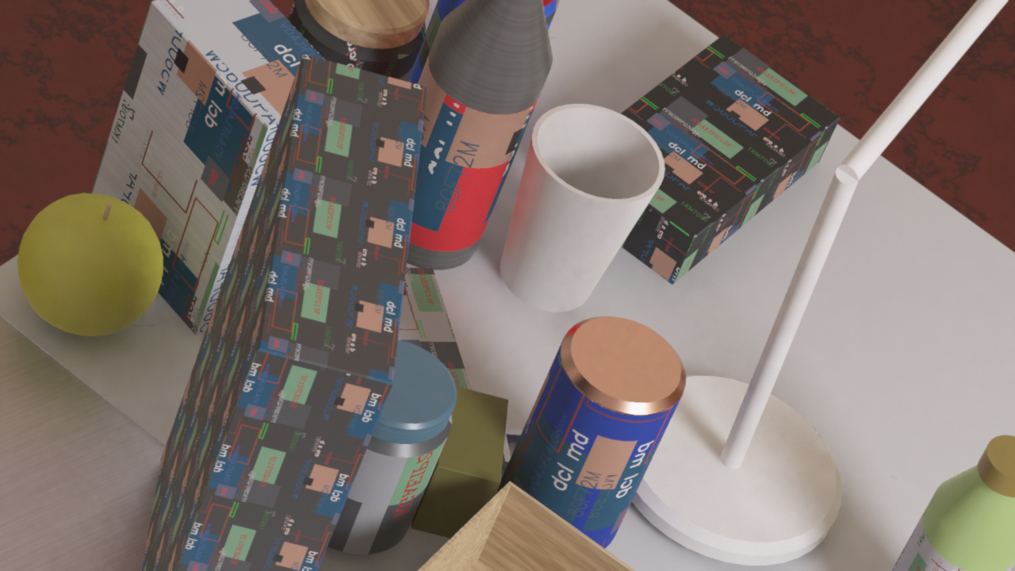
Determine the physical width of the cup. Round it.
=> 7 centimetres wide.
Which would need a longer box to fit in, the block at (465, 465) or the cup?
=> The bigger one is the cup.
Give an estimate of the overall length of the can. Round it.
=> It comes to about 11 centimetres.
